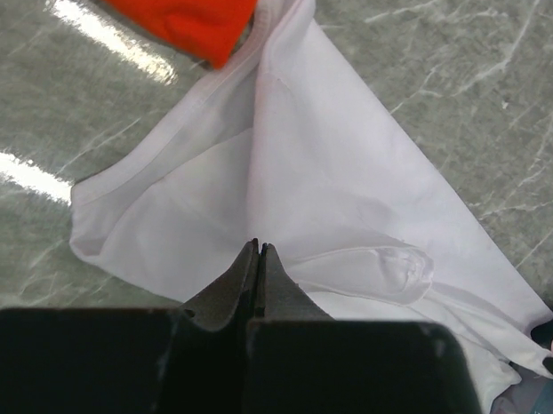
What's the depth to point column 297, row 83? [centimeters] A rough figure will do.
Its depth is about 27cm.
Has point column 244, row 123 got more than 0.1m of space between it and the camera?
Yes
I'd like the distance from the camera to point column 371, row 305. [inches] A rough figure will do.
14in from the camera.
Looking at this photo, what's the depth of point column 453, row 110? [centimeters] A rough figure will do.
34cm.
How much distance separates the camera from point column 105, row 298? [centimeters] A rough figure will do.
Around 26cm.
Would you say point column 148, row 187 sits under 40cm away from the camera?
Yes
